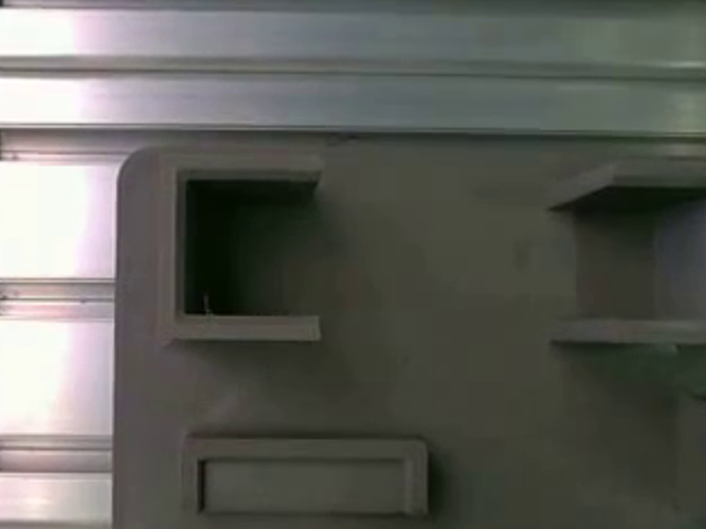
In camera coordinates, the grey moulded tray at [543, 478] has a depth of 228 mm.
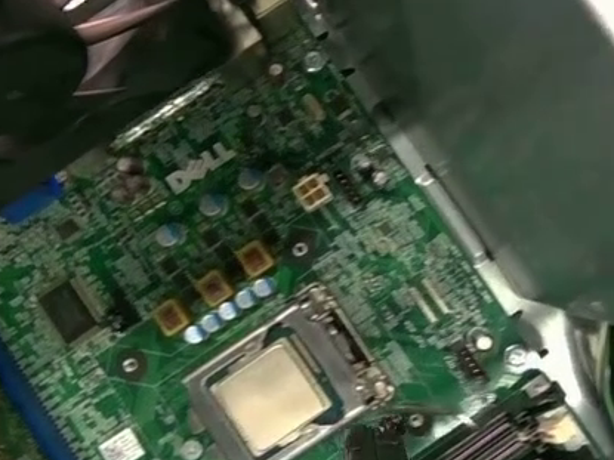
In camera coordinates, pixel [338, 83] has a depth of 220 mm.
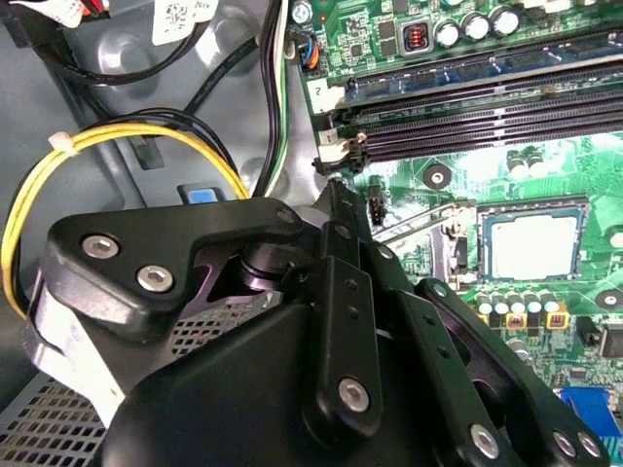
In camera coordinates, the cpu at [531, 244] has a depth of 169 mm.
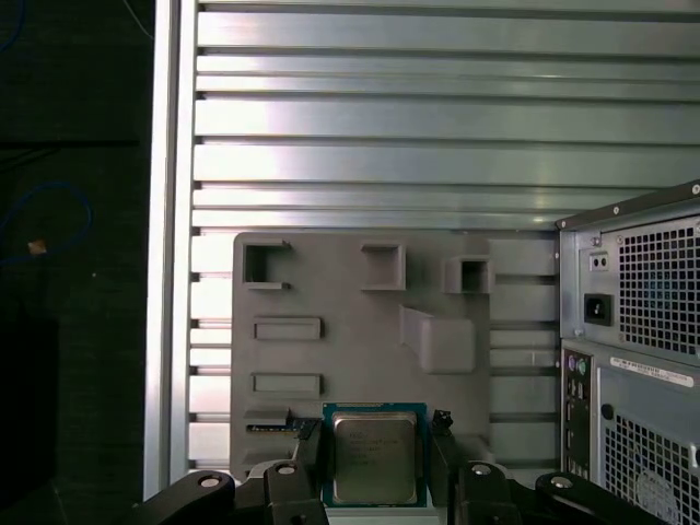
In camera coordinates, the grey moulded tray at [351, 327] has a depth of 366 mm.
